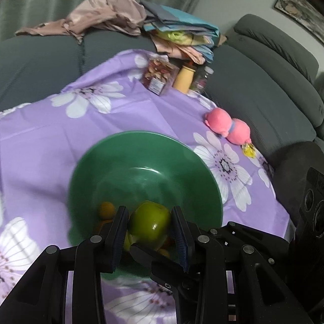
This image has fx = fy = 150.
Q1. Along the viewing direction, how far away is the purple flowered cloth at (28, 150), in inches? A rough figure will do.
A1. 8

Q2. Along the viewing direction, how far away is the pink plush toy at (226, 126), in inches? A rough figure will do.
A2. 18

Q3. Along the viewing direction, how far away is the green bowl at (144, 150), in inches? A rough figure will do.
A3. 10

Q4. Along the viewing direction, how far away is the green apple at (150, 221), in inches? A rough figure will do.
A4. 4

Q5. Along the viewing direction, how far away is the smaller orange fruit at (106, 209), in inches? A rough figure will do.
A5. 8

Q6. Along the viewing direction, how far away is the spot at (65, 236), in inches? A rough figure will do.
A6. 6

